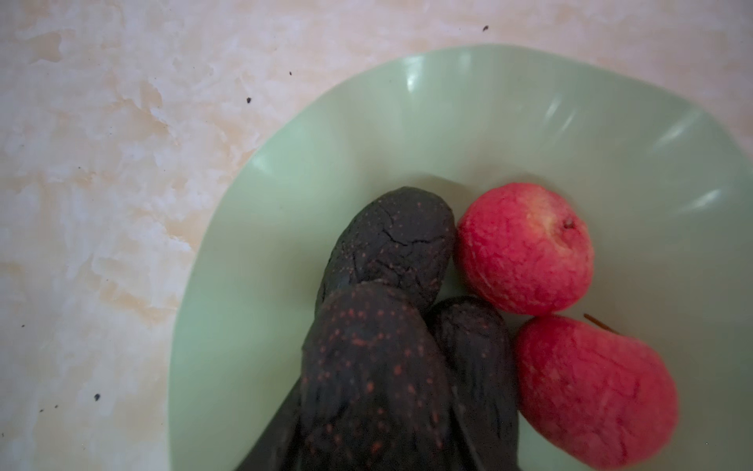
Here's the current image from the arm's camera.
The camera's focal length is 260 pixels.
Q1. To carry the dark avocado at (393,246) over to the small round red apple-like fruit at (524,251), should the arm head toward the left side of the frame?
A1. no

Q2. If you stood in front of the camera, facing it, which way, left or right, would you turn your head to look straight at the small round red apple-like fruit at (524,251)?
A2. left

